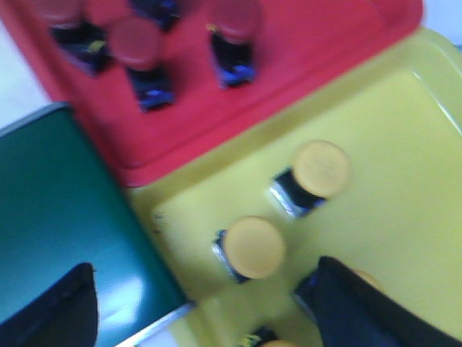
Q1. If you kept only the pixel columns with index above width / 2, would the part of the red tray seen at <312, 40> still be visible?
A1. yes

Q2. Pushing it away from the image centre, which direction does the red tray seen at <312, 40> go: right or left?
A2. right

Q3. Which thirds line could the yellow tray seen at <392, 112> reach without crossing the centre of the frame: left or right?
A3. right

